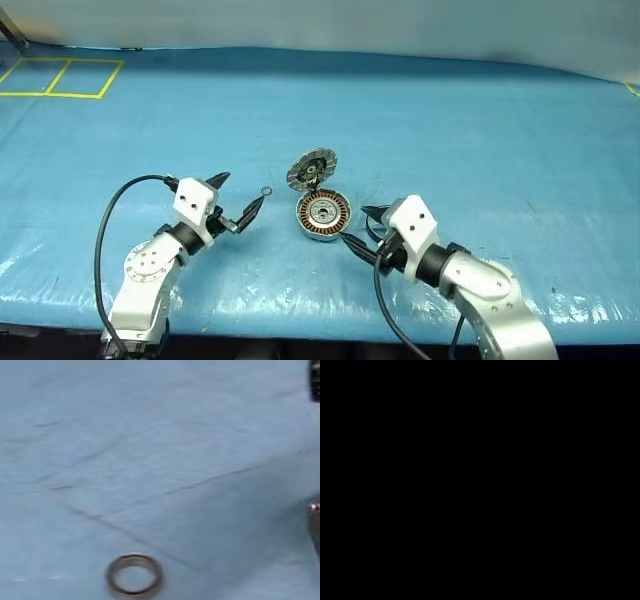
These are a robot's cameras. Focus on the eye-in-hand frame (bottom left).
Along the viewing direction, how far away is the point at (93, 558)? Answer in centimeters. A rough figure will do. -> Maybe 19 cm.
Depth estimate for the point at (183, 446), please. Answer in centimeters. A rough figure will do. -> Maybe 25 cm.
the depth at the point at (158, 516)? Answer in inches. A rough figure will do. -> 8 in.
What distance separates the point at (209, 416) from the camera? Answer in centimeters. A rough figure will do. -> 27 cm, roughly.
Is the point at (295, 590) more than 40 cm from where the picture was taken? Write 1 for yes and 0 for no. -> 0
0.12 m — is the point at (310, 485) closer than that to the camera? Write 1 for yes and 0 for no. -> 0
